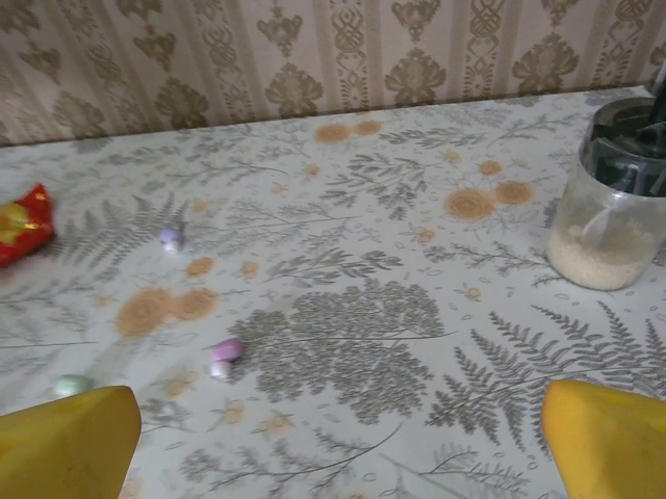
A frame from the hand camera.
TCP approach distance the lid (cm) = 14.3
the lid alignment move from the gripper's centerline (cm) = 15.1 right, 2.9 up
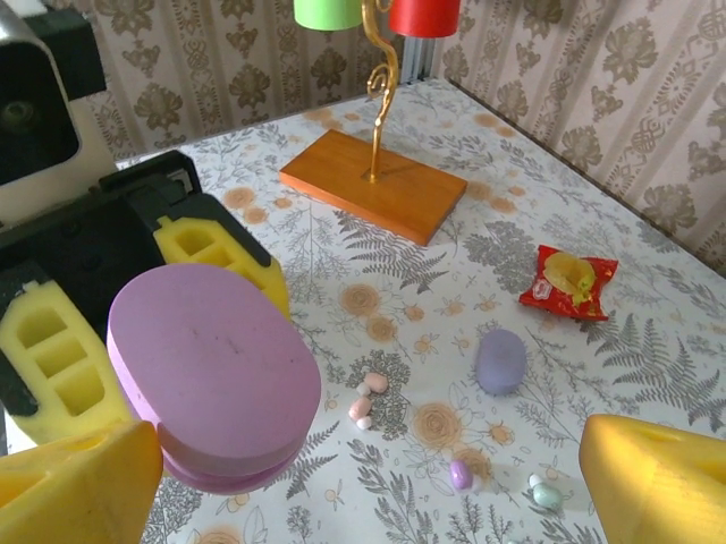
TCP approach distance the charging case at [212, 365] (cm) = 1.3
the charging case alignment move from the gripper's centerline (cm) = 3.6 left, 1.0 up
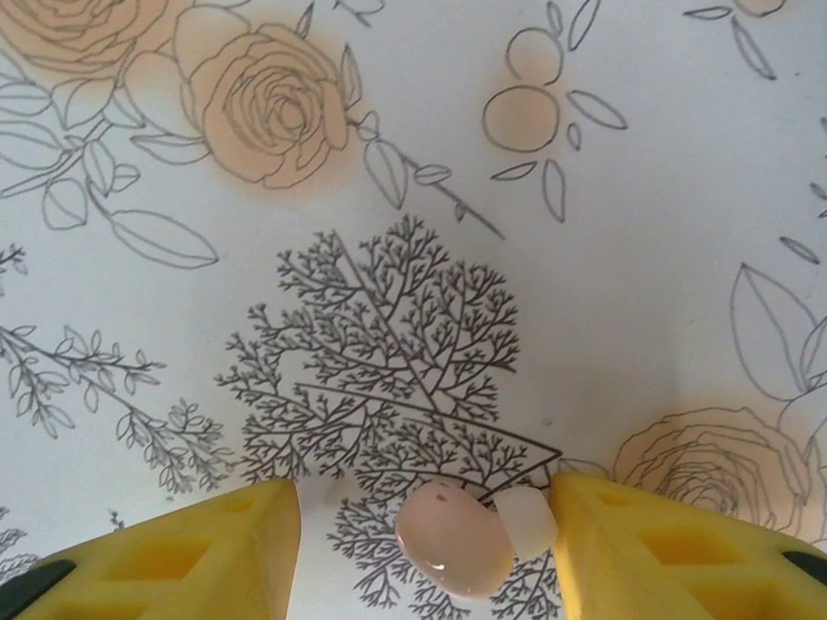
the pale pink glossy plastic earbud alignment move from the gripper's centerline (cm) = 0.7 right, 0.1 down
